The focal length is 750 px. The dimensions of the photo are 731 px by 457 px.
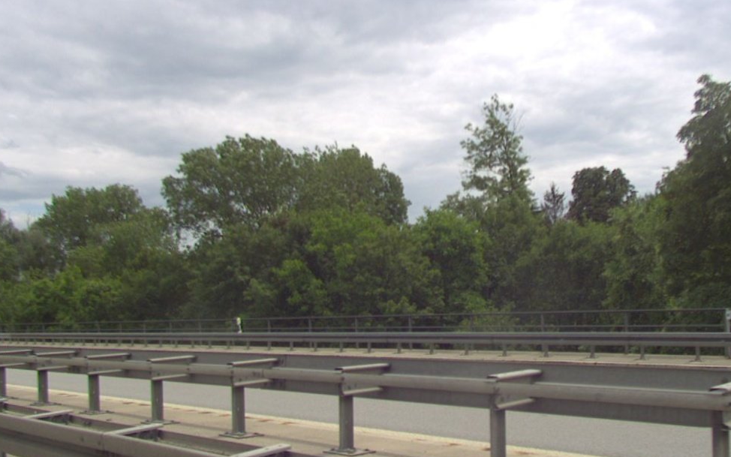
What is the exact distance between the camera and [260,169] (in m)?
67.7

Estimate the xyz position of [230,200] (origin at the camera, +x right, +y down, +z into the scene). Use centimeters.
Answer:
(-1099, -210, 6303)

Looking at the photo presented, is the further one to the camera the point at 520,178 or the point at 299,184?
the point at 520,178

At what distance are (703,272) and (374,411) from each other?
25.1 meters

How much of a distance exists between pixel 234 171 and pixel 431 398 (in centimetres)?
5827

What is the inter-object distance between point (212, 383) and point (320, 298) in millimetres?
36834

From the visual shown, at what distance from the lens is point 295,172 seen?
6519cm

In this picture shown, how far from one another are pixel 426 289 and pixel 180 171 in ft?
99.8

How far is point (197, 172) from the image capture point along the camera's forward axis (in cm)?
6247

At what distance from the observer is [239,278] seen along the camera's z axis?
155 feet

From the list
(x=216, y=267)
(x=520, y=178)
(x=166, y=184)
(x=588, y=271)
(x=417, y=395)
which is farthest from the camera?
(x=520, y=178)

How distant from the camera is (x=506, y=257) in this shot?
49.8 metres

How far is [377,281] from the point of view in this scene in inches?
1680

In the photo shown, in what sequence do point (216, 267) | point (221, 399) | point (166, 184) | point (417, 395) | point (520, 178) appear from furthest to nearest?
1. point (520, 178)
2. point (166, 184)
3. point (216, 267)
4. point (221, 399)
5. point (417, 395)

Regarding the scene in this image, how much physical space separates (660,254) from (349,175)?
157 ft

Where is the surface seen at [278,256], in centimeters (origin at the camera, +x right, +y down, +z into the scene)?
(-583, 189, 5147)

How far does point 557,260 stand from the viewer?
42061 millimetres

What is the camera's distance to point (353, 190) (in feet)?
246

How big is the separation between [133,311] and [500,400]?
6500 centimetres

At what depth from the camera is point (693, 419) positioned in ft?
12.6

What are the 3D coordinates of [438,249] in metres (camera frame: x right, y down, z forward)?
(4.53, 1.25, 46.03)

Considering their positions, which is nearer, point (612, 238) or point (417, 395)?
point (417, 395)

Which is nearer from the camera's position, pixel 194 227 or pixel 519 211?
pixel 519 211
